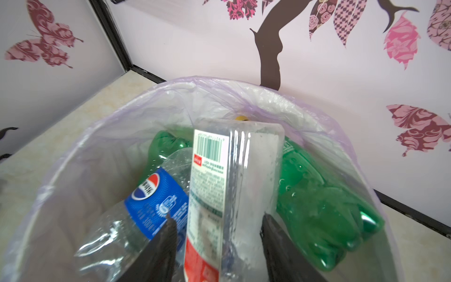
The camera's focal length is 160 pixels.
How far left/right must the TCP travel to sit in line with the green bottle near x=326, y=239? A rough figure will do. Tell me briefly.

About 3 in right.

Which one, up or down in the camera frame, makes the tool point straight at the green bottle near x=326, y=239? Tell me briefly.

Should be down.

